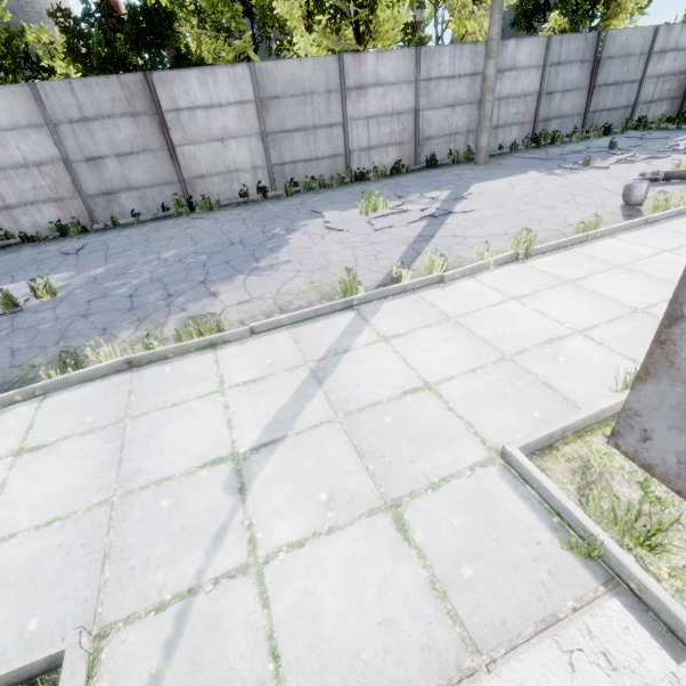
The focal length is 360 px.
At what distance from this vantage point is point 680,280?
115cm

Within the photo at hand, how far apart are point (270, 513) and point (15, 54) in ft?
50.3

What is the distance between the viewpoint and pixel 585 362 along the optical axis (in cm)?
383

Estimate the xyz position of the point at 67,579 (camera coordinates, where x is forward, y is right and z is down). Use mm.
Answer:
(2462, -1890, 1622)

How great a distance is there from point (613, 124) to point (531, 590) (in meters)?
22.3

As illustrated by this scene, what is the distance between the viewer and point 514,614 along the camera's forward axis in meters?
2.07

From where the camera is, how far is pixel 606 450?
9.58ft

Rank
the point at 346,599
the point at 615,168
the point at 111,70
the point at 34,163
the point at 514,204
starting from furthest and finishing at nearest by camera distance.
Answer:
the point at 111,70
the point at 615,168
the point at 34,163
the point at 514,204
the point at 346,599

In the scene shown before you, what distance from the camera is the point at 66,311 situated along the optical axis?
624 cm

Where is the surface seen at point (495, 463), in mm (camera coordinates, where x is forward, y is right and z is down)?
(2918, 1211, 960)

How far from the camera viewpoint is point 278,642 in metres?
2.06

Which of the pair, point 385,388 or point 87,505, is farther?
point 385,388

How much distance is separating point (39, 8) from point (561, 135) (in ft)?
252

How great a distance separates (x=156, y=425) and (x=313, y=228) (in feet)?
21.4

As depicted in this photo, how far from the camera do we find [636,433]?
1422mm

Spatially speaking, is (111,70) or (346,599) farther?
(111,70)

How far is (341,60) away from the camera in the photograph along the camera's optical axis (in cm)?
1171

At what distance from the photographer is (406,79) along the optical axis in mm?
12892

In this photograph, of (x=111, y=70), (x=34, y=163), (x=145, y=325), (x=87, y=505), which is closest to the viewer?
(x=87, y=505)

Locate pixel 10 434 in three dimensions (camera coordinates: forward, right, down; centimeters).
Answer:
(375, -347, 96)

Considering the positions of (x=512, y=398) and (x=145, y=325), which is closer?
(x=512, y=398)

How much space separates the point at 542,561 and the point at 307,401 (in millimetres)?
2305

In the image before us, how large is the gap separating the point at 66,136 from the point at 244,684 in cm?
1345
